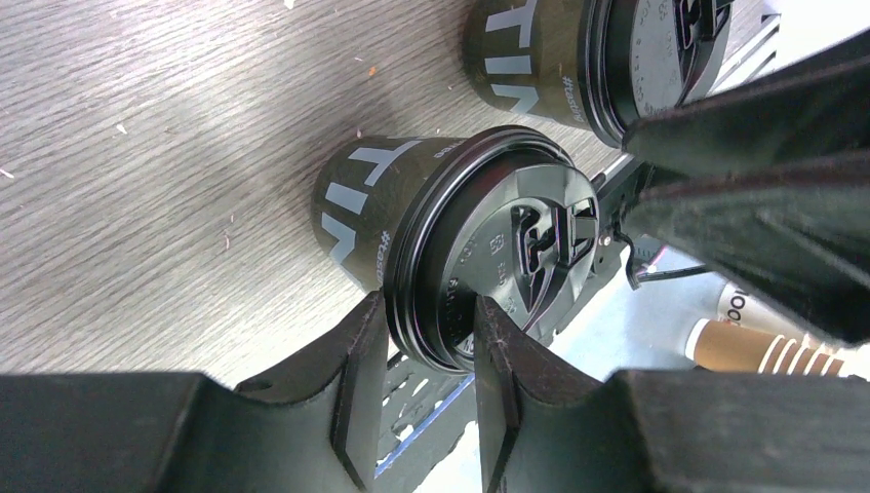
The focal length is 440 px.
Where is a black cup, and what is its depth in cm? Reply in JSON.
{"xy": [455, 218], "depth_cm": 12.7}
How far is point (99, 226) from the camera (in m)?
0.157
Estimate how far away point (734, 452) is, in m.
0.031
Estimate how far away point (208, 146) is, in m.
0.173
